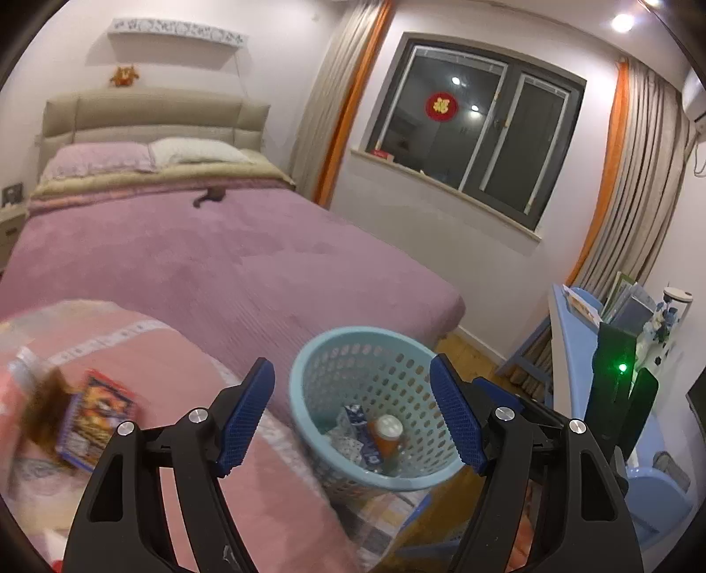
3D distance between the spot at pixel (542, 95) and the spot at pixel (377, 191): 5 ft
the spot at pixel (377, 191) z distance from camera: 7 ft
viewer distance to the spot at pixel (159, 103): 4 ft
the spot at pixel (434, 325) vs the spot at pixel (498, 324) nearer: The spot at pixel (434, 325)
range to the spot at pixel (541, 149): 4 ft
